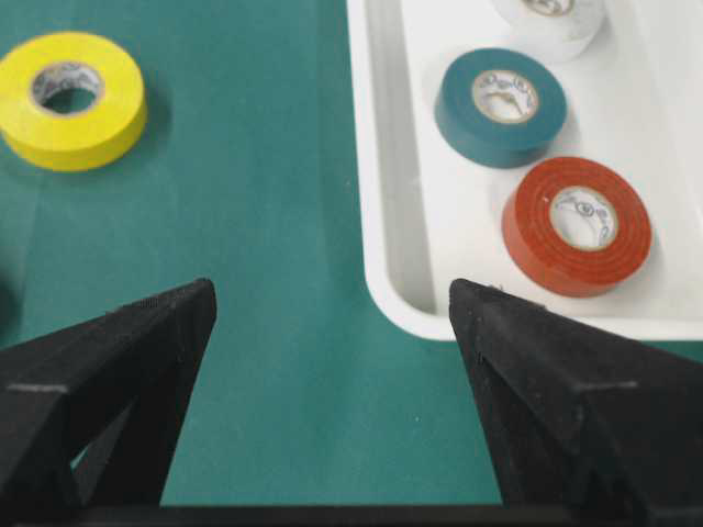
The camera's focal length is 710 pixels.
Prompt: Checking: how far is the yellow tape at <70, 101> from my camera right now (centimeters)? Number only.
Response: 37.2

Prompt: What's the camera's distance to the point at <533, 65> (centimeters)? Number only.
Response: 40.1

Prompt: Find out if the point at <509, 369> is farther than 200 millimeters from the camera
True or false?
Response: False.

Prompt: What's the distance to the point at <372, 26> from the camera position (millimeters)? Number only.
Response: 385

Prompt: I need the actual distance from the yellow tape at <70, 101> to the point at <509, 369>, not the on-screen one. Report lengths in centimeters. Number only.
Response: 32.5

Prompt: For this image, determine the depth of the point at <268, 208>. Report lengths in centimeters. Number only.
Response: 36.1

